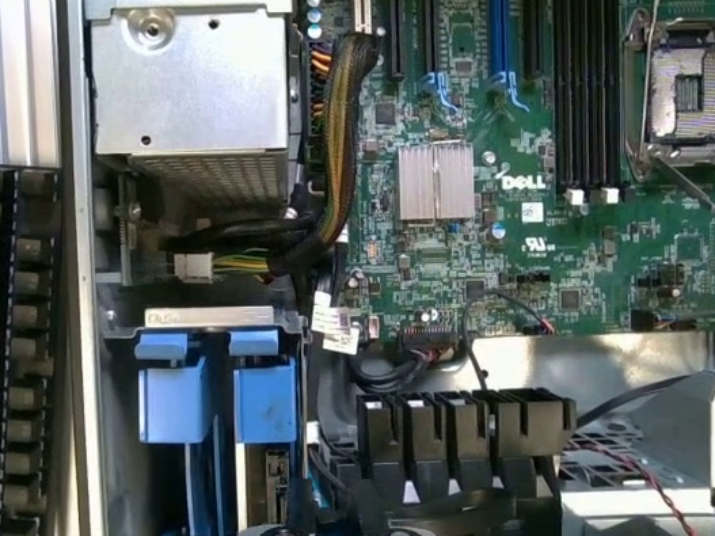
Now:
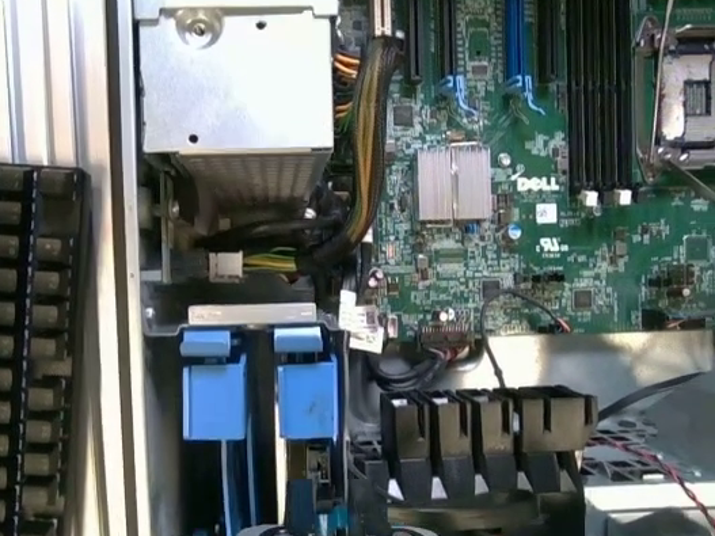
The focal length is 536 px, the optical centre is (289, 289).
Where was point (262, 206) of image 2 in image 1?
[241, 206]
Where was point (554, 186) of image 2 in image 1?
[540, 185]
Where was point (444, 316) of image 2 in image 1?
[426, 317]
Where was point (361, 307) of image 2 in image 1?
[334, 308]
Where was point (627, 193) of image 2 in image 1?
[614, 191]
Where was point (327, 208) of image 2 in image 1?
[301, 208]
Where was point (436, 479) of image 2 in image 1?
[409, 483]
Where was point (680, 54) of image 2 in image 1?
[671, 49]
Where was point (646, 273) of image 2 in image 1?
[635, 273]
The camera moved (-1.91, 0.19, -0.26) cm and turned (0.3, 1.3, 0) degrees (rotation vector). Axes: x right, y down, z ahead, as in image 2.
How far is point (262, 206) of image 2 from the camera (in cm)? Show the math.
Same point in image 1: (241, 206)
Lens distortion: small
With the camera's turn undone = (241, 206) rotated by (-0.3, -1.3, 0) degrees = (229, 209)
Disparity in x = 229 - 262 = -33 px
Pixels from centre = 229 - 289 = -60 px
Depth = (focal length * move right - pixels from centre * move ahead) / disparity = (536 * (-1.91) - (-60) * (-0.26)) / (-33) = (-1023.76 - 15.6) / (-33) = -1039.36 / (-33) = 31.5 cm
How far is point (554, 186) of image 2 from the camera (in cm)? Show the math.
Same point in image 1: (540, 185)
Lens distortion: small
With the camera's turn undone = (540, 185) rotated by (-0.3, -1.3, 0) degrees = (525, 189)
Disparity in x = 525 - 554 = -29 px
Pixels from centre = 525 - 289 = 236 px
Depth = (focal length * move right - pixels from centre * move ahead) / disparity = (536 * (-1.91) - 236 * (-0.26)) / (-29) = (-1023.76 - (-61.36)) / (-29) = -962.4 / (-29) = 33.2 cm
